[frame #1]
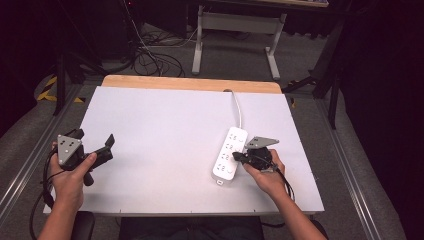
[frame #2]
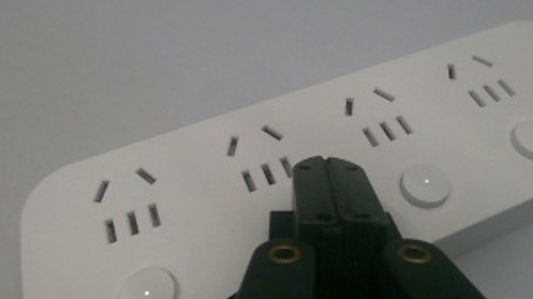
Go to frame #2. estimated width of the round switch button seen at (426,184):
1.5 cm.
